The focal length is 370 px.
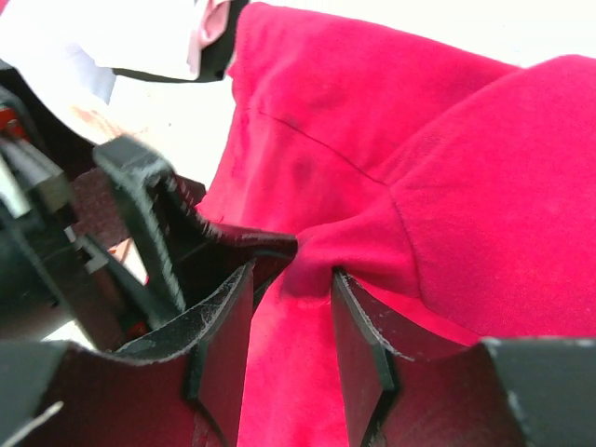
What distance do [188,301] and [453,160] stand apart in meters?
0.11

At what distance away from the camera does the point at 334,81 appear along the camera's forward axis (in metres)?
0.20

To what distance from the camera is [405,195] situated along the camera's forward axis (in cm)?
15.1

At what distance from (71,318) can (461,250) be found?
0.471ft

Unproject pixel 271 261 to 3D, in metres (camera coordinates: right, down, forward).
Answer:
(-0.012, 0.017, 0.173)

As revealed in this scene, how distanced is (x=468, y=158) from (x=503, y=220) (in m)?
0.03

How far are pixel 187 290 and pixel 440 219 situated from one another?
9.8 cm

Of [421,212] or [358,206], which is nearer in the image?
[421,212]

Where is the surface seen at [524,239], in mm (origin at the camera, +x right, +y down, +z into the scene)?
(82, 5, 129)

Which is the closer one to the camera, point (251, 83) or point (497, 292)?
point (497, 292)

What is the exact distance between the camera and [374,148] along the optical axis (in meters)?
0.18

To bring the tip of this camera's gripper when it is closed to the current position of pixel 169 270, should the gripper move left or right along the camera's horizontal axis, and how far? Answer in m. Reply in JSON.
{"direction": "left", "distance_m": 0.034}

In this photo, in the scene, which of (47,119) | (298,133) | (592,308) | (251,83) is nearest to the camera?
(592,308)

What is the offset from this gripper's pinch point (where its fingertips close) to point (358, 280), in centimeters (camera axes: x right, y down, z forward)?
(2.9, 0.3, 0.6)

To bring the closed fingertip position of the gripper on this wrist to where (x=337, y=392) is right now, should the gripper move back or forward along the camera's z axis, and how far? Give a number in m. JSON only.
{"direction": "forward", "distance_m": 0.031}

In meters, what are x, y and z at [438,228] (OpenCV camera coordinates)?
(0.056, 0.002, 0.143)

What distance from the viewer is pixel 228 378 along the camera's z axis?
95 millimetres

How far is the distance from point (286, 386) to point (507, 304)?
11.9cm

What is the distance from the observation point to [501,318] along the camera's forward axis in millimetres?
134

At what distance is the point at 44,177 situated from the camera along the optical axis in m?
0.09

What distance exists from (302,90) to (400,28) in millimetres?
62

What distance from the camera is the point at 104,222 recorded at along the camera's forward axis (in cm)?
18.8

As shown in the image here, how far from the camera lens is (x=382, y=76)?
18.6cm

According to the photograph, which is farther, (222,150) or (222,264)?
(222,150)

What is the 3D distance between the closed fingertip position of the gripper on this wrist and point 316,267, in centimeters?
1.3

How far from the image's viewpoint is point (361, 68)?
0.19m

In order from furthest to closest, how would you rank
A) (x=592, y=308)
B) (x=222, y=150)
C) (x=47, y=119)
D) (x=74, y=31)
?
(x=74, y=31)
(x=222, y=150)
(x=47, y=119)
(x=592, y=308)
